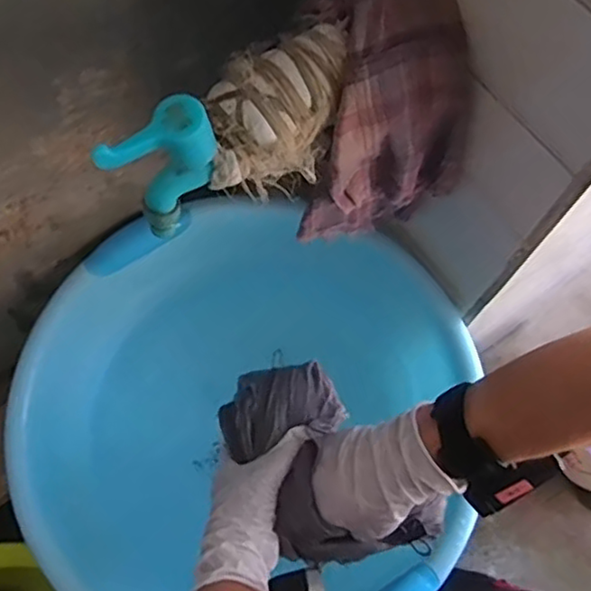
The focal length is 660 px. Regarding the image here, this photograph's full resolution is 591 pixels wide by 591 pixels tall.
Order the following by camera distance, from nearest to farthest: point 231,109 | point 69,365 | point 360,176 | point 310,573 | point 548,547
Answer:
1. point 231,109
2. point 310,573
3. point 360,176
4. point 69,365
5. point 548,547

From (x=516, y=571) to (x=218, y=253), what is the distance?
856mm

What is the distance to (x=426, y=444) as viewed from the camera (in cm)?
43.4

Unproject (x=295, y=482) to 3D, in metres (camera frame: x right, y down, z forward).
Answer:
(0.000, 0.141, 0.496)

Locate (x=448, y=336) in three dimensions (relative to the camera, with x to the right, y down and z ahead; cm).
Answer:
(15.2, 4.0, 65.1)

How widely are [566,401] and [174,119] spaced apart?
26.6cm

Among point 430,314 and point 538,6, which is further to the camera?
point 430,314

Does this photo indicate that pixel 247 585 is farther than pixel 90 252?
No

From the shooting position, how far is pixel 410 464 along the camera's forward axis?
441mm

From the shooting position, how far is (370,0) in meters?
0.374

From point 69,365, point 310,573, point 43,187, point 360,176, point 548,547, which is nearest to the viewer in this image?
point 310,573

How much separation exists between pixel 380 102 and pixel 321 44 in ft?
0.158

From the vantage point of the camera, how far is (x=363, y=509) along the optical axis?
0.458m

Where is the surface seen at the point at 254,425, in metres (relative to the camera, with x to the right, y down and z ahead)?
(-0.033, 0.104, 0.527)

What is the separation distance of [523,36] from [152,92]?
0.291 metres

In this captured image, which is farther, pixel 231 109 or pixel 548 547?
pixel 548 547

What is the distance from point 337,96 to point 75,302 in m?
0.374

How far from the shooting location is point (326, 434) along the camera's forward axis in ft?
1.674

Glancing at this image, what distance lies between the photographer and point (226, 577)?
44.8 cm

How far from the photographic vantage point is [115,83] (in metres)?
0.505

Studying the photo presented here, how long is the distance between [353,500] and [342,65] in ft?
0.950

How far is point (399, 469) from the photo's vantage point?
1.460ft

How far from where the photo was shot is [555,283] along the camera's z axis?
52.65 inches
